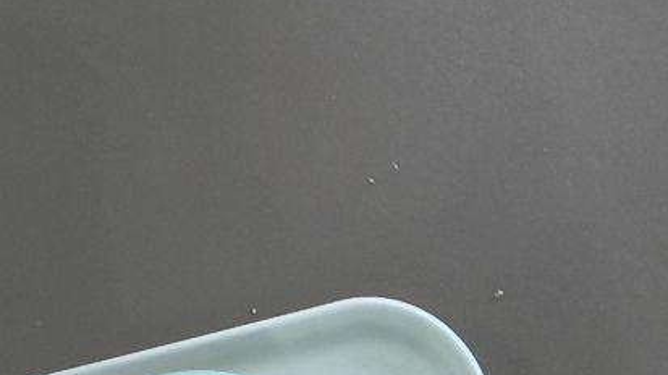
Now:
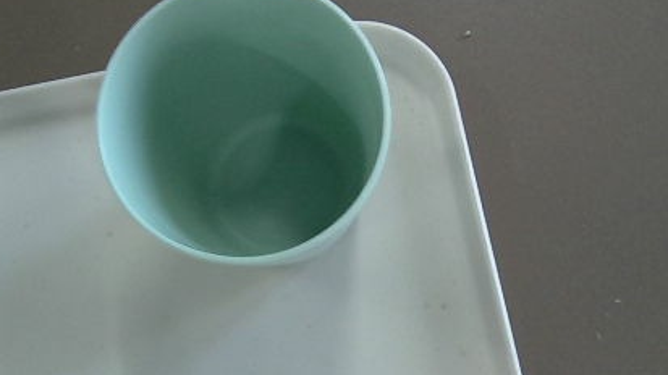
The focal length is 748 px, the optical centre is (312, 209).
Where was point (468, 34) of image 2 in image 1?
[500, 294]
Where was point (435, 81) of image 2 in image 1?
[463, 364]
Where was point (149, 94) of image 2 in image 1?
out of view
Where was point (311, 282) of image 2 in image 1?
out of view
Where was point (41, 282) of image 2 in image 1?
out of view
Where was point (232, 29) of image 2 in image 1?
out of view
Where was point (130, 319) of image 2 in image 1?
out of view
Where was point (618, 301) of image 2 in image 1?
out of view
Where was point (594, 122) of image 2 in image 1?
out of view
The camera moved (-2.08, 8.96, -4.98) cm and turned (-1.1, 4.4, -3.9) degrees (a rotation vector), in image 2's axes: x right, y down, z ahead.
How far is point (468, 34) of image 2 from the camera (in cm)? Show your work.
Match in image 1: (500, 294)
Lens distortion: small
With the camera's turn undone = (500, 294) rotated by (1.1, -4.4, 3.9) degrees = (434, 289)
Parallax in y = 289 - 34 = 255 px
Pixels from centre = 289 - 209 = 80 px
Depth = (focal length × move down - pixels from centre × move ahead) / parallax = (748 × 8.96 - 80 × (-4.98)) / 255 = (6702.08 - (-398.4)) / 255 = 7100.48 / 255 = 27.8 cm
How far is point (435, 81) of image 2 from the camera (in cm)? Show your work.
Match in image 1: (463, 364)
Lens distortion: small
With the camera's turn undone = (463, 364) rotated by (1.1, -4.4, 3.9) degrees = (393, 355)
Parallax in y = 355 - 81 = 274 px
Pixels from centre = 355 - 209 = 146 px
Depth = (focal length × move down - pixels from centre × move ahead) / parallax = (748 × 8.96 - 146 × (-4.98)) / 274 = (6702.08 - (-727.08)) / 274 = 7429.16 / 274 = 27.1 cm
